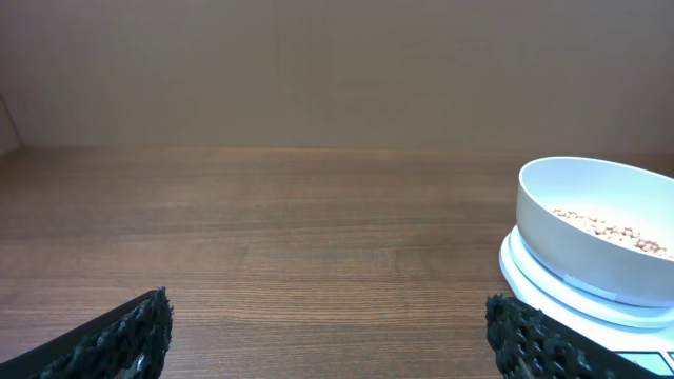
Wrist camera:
What's the image-vertical offset of the scale at [628, 327] from the gripper's line in the wrist camera? -> Down 5.6 in
Is the white bowl at [612, 190] within a radius of 30 in around the gripper fingertips? -> Yes
how far is the scale at [628, 327] in front of gripper along the direction its pointing -> 4.8 in
does the gripper need to shift right to line up with the scale at [628, 327] -> Yes
